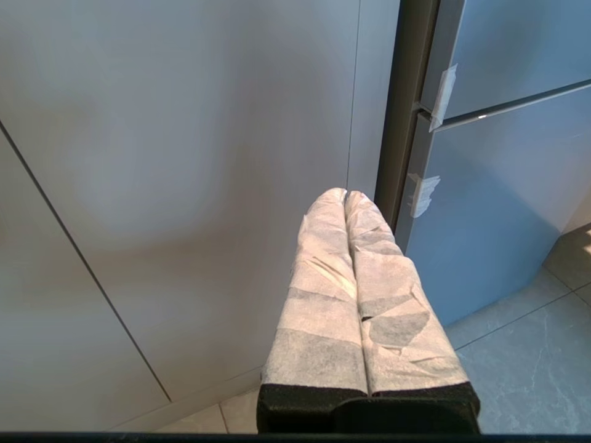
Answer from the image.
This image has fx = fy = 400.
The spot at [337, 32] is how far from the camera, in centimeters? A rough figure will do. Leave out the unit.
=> 54
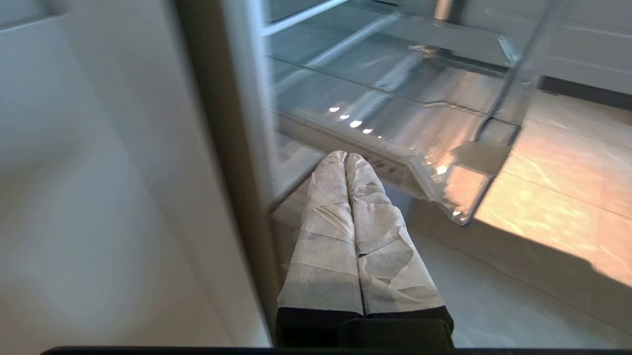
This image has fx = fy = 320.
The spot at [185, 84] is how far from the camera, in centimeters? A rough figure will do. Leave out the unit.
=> 27
